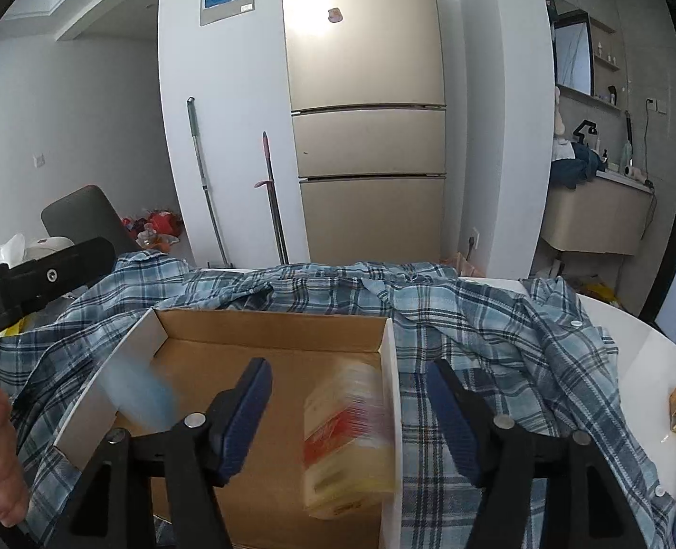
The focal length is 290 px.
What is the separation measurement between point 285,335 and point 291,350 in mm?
17

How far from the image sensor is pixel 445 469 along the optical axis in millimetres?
151

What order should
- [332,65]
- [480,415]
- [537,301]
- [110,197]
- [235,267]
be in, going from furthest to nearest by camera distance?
[110,197] > [235,267] > [332,65] > [537,301] > [480,415]

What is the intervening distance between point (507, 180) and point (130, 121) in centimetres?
331.1

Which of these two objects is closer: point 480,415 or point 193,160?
point 480,415

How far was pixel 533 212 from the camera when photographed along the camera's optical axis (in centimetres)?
101.9

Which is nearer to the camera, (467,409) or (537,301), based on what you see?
(467,409)

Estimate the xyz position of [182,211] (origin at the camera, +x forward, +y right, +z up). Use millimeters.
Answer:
(1640, -989, 410)

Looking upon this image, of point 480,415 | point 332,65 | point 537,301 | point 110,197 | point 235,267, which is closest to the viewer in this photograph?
point 480,415

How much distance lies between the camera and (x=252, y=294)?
32.5 centimetres

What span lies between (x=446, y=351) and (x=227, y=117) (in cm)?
159.4

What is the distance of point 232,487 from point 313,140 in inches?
38.76

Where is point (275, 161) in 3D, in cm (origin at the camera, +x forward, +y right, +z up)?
(144.9, -33.4, 60.3)

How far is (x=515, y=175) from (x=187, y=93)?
1.707 metres

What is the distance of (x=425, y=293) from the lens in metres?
0.281

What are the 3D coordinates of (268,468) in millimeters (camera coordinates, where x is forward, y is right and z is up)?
(160, -48, -128)

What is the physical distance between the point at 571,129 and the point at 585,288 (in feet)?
3.411

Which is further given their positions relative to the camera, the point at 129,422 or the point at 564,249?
the point at 564,249

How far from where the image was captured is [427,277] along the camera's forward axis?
0.317m

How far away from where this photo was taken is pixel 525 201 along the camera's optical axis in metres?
1.001

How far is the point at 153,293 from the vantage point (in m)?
0.349

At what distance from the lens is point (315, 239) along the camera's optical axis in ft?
3.670

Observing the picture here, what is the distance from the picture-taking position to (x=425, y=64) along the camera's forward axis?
2.437 ft
